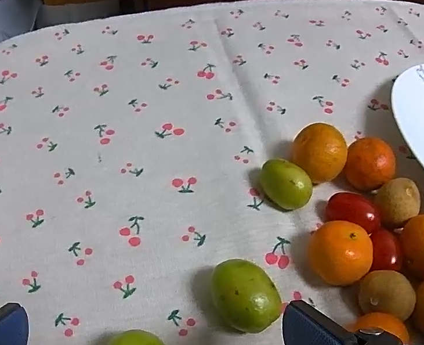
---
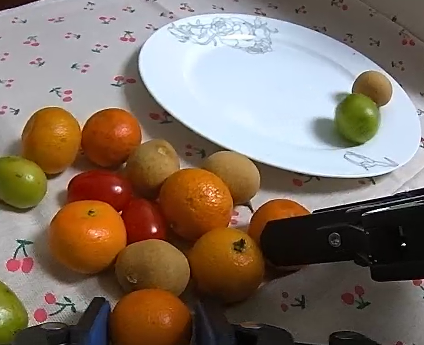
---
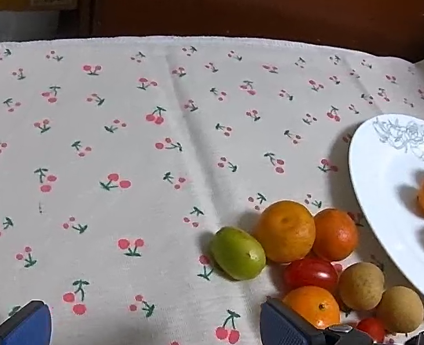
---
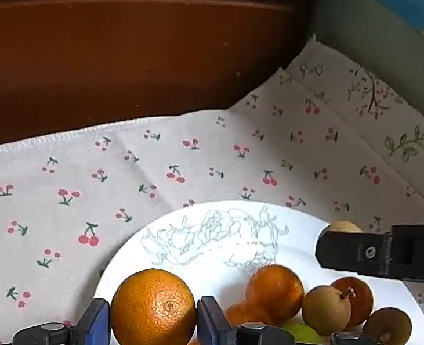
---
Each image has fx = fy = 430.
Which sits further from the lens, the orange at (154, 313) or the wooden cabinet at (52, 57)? The wooden cabinet.
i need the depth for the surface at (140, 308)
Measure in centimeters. 13.7 cm.
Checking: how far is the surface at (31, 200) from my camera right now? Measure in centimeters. 26.7 cm.
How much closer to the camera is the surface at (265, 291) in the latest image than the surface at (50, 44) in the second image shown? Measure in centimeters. 9.3 cm.
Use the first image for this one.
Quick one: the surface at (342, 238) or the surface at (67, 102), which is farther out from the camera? The surface at (67, 102).
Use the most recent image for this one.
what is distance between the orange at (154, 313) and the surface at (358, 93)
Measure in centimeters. 28.4 cm.
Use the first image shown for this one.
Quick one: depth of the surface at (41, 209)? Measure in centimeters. 23.4 cm.
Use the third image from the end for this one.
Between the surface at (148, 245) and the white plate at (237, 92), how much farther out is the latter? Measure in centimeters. 12.5 cm.
